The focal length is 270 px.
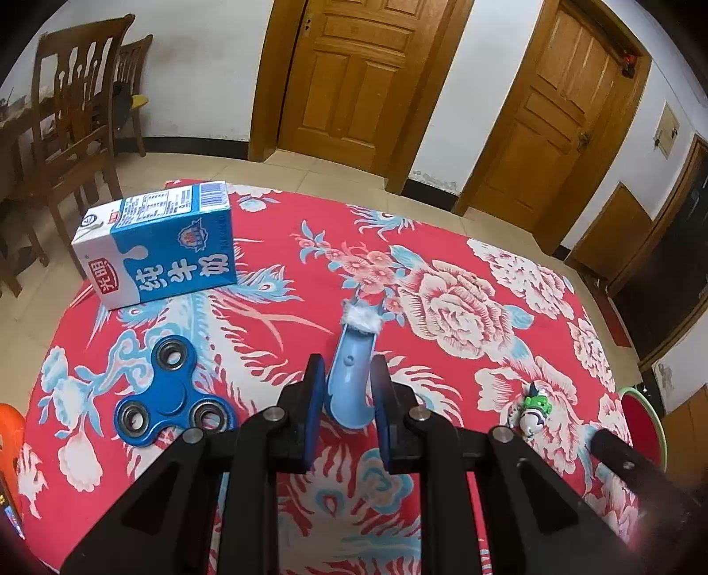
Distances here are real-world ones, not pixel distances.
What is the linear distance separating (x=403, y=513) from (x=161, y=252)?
20.3 cm

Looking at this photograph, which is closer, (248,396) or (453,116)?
(248,396)

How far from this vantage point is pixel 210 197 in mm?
141

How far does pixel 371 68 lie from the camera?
3.939 feet

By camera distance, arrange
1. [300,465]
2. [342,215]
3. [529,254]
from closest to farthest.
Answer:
[300,465], [342,215], [529,254]

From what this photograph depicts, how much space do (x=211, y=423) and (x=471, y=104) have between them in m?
1.635

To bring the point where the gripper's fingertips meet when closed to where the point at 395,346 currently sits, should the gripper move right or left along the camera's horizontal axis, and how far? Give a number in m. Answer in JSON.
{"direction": "right", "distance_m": 0.031}

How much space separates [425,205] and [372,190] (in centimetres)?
34.3

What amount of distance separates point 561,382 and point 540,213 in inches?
85.43

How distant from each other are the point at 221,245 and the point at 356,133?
1692mm

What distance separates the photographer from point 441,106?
1.149 meters

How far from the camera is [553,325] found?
24.4cm

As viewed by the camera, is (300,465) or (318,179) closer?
(300,465)

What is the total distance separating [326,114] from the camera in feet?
4.792

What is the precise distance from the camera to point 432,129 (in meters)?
1.257

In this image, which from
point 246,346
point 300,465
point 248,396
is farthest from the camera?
point 246,346

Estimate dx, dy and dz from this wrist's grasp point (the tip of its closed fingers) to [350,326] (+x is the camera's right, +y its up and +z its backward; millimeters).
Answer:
(0, 19, 0)

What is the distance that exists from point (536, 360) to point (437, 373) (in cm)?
11.6

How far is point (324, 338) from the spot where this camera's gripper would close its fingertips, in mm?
46

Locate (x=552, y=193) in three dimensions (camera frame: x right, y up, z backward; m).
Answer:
(1.581, 0.774, -1.593)

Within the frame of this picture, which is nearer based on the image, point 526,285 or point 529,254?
point 526,285

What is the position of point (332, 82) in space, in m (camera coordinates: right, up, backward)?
(-0.110, 1.283, -1.299)

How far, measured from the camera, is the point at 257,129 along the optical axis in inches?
53.09

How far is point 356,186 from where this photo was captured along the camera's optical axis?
1.523 meters

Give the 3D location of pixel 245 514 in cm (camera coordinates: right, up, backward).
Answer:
(-2.2, -4.6, -3.9)

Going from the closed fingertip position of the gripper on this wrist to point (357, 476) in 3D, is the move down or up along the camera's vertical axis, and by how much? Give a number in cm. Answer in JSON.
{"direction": "down", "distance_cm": 6.1}

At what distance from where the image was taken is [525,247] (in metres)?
1.664
